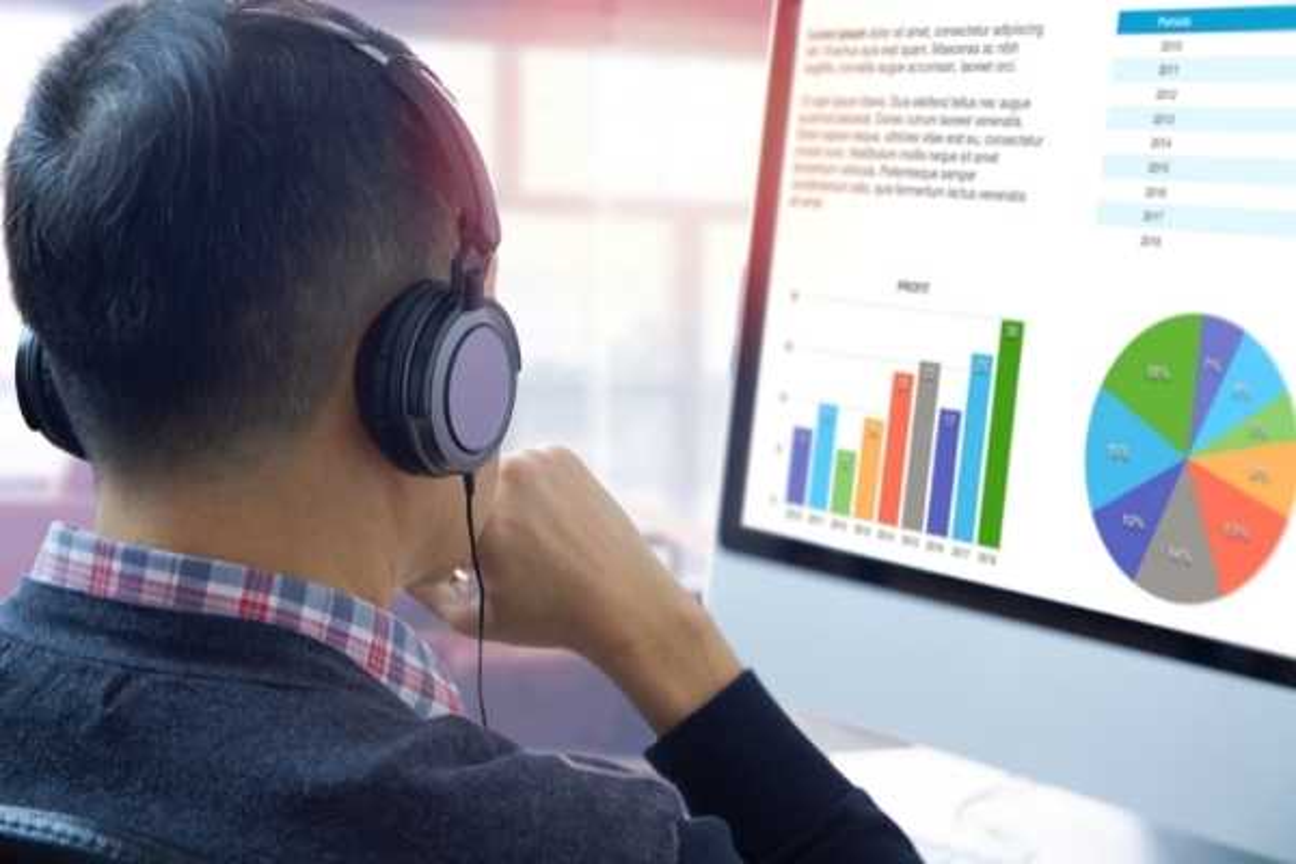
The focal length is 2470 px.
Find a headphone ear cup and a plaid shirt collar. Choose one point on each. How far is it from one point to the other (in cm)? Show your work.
Headphone ear cup: pixel (398, 374), depth ≈ 101.1 cm
Plaid shirt collar: pixel (253, 601), depth ≈ 99.7 cm
Offset in the image plane ≈ 10.8 cm
Depth offset = 101.1 - 99.7 = 1.4 cm
Total distance = √(offset in the image plane² + depth offset²) = √(10.8² + 1.4²) = 10.9 cm
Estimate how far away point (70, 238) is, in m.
1.00
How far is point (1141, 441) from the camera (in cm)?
126.7
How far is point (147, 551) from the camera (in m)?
1.00
